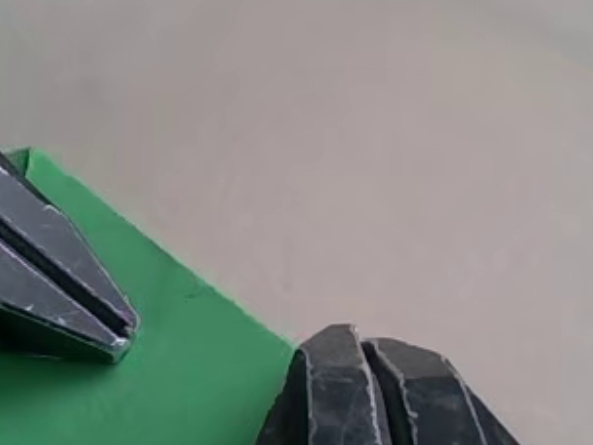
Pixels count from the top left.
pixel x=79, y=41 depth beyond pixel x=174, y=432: 0.069 meters
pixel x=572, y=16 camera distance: 0.152 meters
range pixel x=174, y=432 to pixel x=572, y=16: 0.111 meters
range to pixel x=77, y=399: 0.106 meters
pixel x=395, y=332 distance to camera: 0.110 meters
